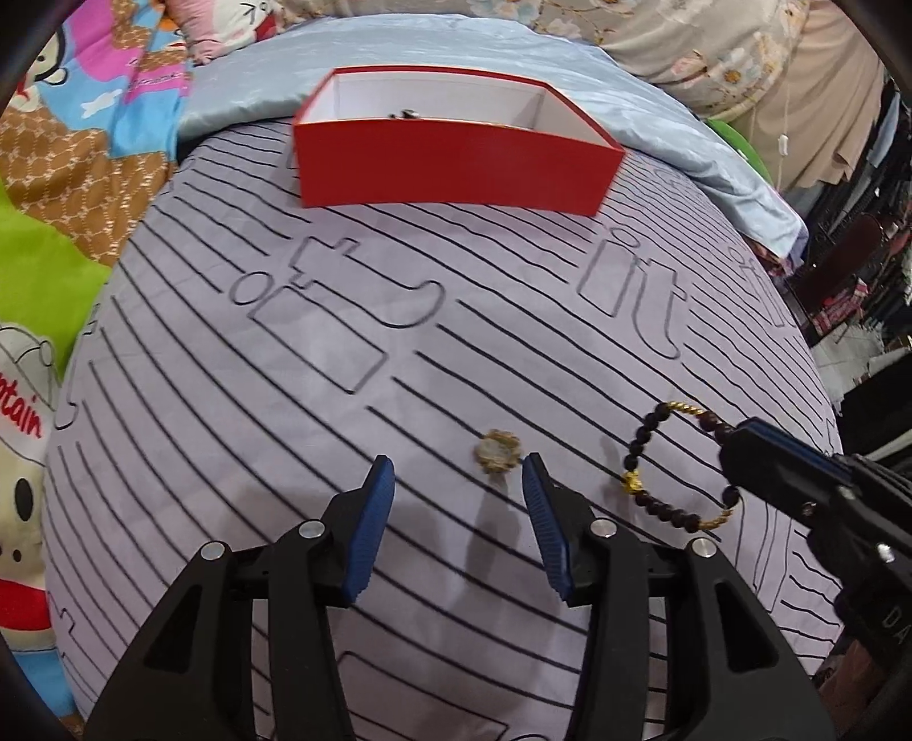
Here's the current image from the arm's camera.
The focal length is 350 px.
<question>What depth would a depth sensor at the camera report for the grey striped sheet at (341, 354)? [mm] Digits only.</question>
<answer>162</answer>
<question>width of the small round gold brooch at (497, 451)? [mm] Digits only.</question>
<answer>20</answer>
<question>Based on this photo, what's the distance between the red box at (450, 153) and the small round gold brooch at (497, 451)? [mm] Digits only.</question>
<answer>179</answer>
